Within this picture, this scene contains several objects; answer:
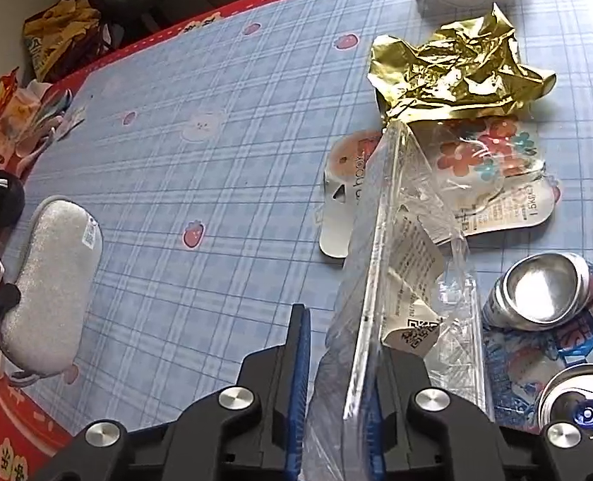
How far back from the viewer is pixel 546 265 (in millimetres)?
210

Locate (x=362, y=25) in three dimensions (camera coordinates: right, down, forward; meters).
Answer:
(0.069, -0.231, 0.423)

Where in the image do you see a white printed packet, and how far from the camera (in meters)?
(479, 173), 0.271 meters

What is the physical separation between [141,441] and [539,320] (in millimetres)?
199

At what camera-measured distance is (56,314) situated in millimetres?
312

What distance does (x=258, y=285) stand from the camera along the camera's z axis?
333 millimetres

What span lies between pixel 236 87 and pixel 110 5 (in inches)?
36.54

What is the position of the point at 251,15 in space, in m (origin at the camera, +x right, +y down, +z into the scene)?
(-0.069, -0.319, 0.561)

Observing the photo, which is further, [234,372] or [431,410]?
[234,372]

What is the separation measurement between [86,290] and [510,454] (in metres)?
0.34

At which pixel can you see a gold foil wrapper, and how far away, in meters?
(462,75), 0.303 meters

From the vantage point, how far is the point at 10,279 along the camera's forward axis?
0.59 m

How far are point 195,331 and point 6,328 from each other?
0.523ft

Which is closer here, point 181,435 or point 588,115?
point 181,435

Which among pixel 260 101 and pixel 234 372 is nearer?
pixel 234 372

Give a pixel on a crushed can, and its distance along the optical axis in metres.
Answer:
[564,350], 0.193 metres

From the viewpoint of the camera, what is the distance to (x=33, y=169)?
749 millimetres

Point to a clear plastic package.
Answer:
(387, 244)

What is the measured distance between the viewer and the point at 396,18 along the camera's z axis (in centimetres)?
40.1

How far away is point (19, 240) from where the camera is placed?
0.63 m

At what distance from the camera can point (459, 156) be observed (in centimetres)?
28.4
